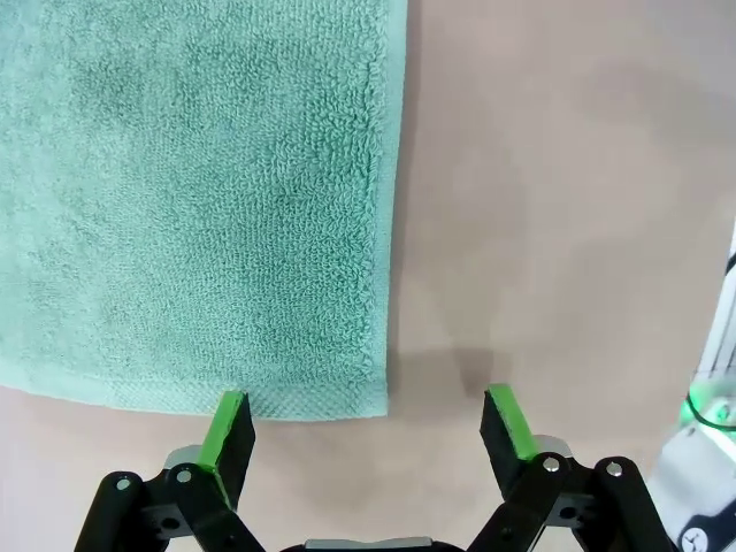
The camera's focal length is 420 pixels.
depth of the spot at column 173, row 192	12.5 centimeters
the spot at column 518, row 320 distance from lens	14.1 centimeters
the spot at column 123, row 299 camera depth	13.7 centimeters
the spot at column 407, row 446 depth estimate	16.0 centimeters
the spot at column 331, row 359 depth (from camera)	14.5 centimeters
